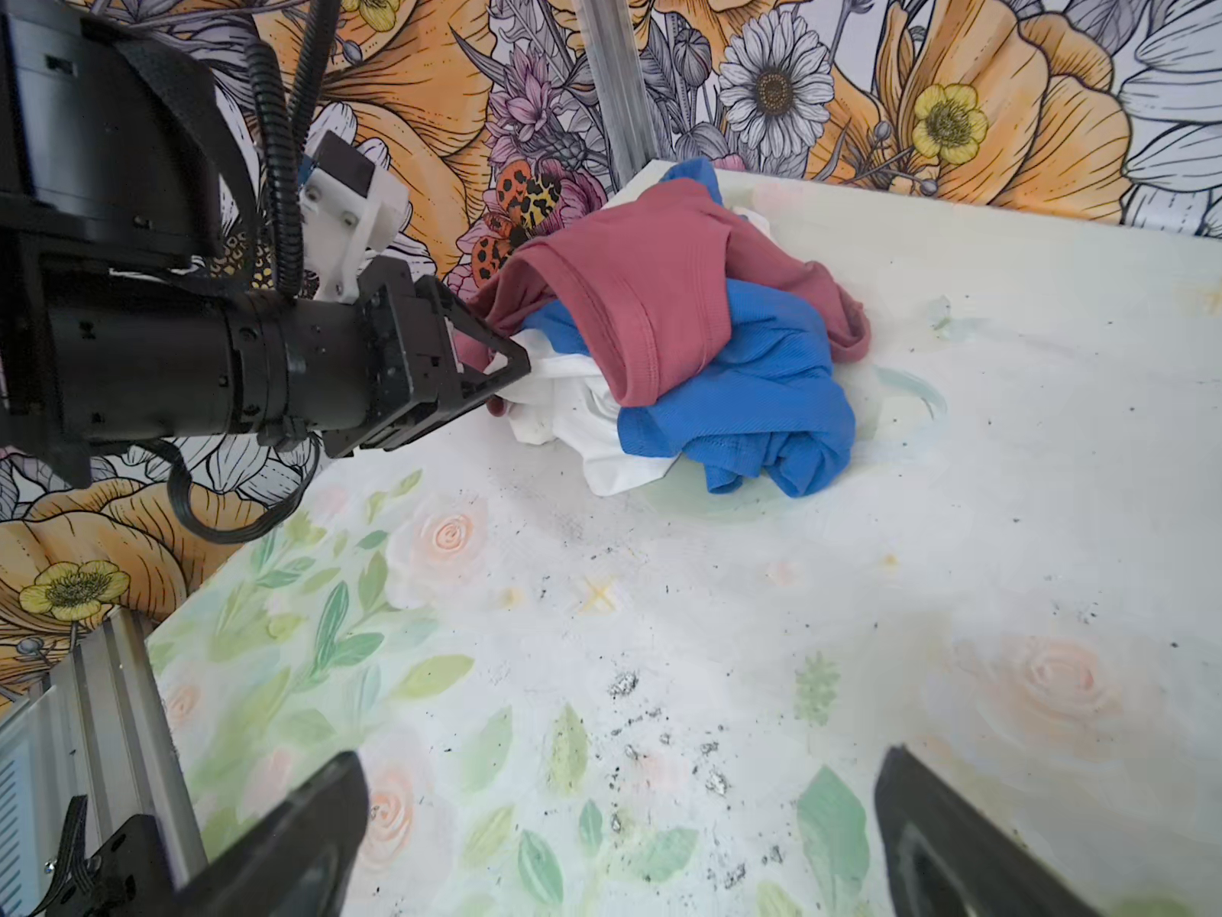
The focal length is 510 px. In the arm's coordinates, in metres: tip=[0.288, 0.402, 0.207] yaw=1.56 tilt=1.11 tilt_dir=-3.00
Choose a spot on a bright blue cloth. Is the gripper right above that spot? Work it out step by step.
Bright blue cloth: pixel (764, 412)
Where the gripper would land: (737, 837)
Offset right in the picture ≈ 0.051 m
Offset up in the picture ≈ 0.195 m
Picture right, in the arm's axes = (cos(yaw), sin(yaw)) = (cos(1.56), sin(1.56)) = (0.011, 1.000)
Picture up, in the arm's axes = (-sin(yaw), cos(yaw)) = (-1.000, 0.011)
Move = offset right * picture right + offset up * picture up = 0.051 * (0.011, 1.000) + 0.195 * (-1.000, 0.011) = (-0.194, 0.053) m
New position = tip + move = (0.288, 0.402) + (-0.194, 0.053) = (0.094, 0.455) m
Length of the move = sqrt((-0.194)^2 + 0.053^2) = 0.201 m
Lined up (within 0.02 m)? 0.201 >= 0.02, so no
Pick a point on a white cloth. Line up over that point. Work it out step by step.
White cloth: pixel (560, 403)
Where the gripper would land: (737, 837)
Offset right in the picture ≈ -0.086 m
Offset up in the picture ≈ 0.245 m
Picture right, in the arm's axes = (cos(yaw), sin(yaw)) = (cos(1.56), sin(1.56)) = (0.011, 1.000)
Picture up, in the arm's axes = (-sin(yaw), cos(yaw)) = (-1.000, 0.011)
Move = offset right * picture right + offset up * picture up = -0.086 * (0.011, 1.000) + 0.245 * (-1.000, 0.011) = (-0.246, -0.083) m
New position = tip + move = (0.288, 0.402) + (-0.246, -0.083) = (0.042, 0.319) m
Length of the move = sqrt((-0.246)^2 + (-0.083)^2) = 0.260 m
Lined up before moving (within 0.02 m)? 0.260 >= 0.02, so no
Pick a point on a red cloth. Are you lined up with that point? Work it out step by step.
Red cloth: pixel (636, 269)
Where the gripper would land: (737, 837)
Offset right in the picture ≈ -0.010 m
Offset up in the picture ≈ 0.274 m
Picture right, in the arm's axes = (cos(yaw), sin(yaw)) = (cos(1.56), sin(1.56)) = (0.011, 1.000)
Picture up, in the arm's axes = (-sin(yaw), cos(yaw)) = (-1.000, 0.011)
Move = offset right * picture right + offset up * picture up = -0.010 * (0.011, 1.000) + 0.274 * (-1.000, 0.011) = (-0.274, -0.007) m
New position = tip + move = (0.288, 0.402) + (-0.274, -0.007) = (0.014, 0.395) m
Length of the move = sqrt((-0.274)^2 + (-0.007)^2) = 0.274 m
Lined up (within 0.02 m)? 0.274 >= 0.02, so no
